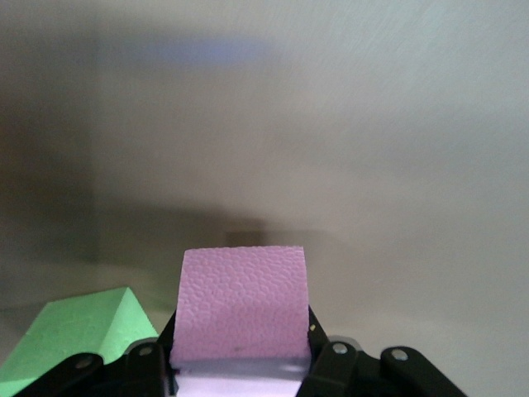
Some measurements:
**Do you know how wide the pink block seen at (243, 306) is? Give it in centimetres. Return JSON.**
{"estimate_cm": 5.2}

